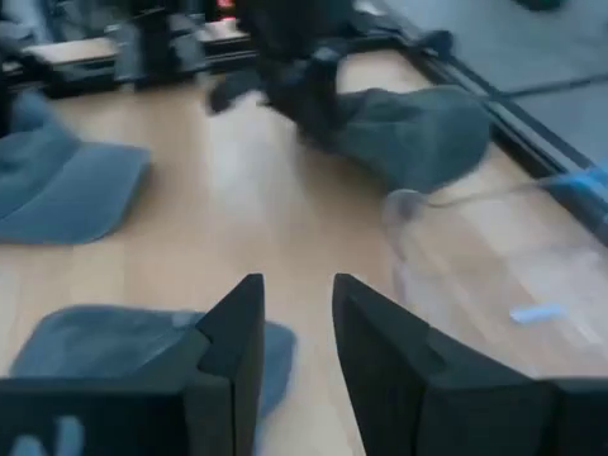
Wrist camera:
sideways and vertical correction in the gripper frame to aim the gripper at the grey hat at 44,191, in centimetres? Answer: 22.0 centimetres to the left, then 4.9 centimetres down
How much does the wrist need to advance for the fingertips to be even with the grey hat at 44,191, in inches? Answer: 11.1 inches
